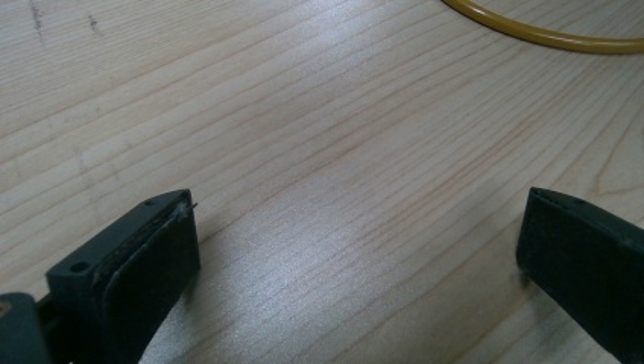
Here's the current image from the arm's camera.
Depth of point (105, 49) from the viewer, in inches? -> Point (105, 49) is at a depth of 5.5 in.
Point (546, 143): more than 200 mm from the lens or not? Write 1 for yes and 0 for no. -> 0
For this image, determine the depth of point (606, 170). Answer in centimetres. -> The range from the camera to point (606, 170) is 11.3 cm.
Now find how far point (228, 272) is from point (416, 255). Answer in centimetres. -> As the crow flies, point (416, 255) to point (228, 272) is 5.8 cm.
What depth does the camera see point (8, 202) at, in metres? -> Point (8, 202) lies at roughly 0.111 m from the camera.
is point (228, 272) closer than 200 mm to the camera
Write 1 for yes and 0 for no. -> 1
